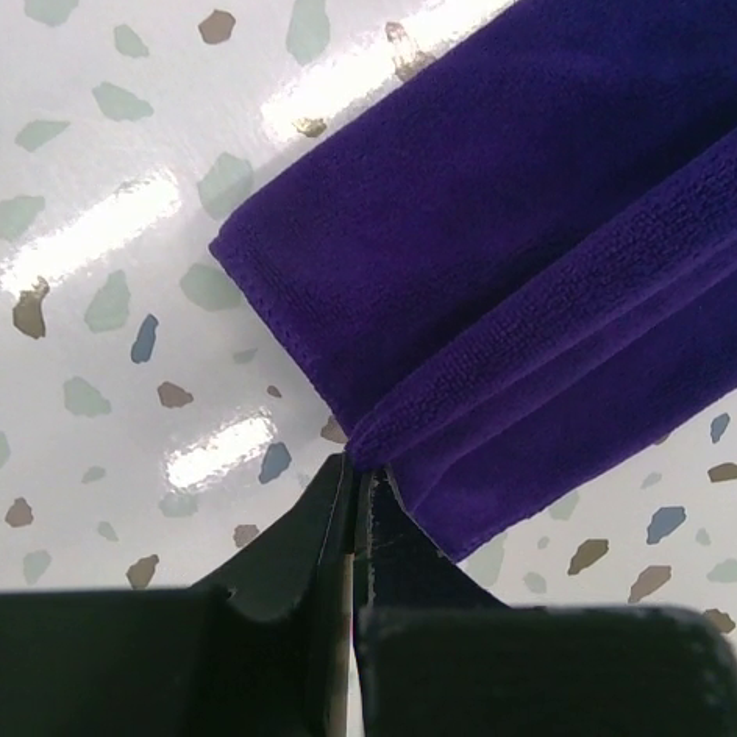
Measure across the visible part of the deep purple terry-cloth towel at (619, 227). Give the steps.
Physical span ≈ 14.2 cm
Opposite edges: (483, 30), (730, 389)
Span in the image = √((730 − 483)² + (389 − 30)²) = 436 px
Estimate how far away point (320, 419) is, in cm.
20.4
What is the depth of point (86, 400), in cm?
19.3
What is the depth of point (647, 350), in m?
0.197
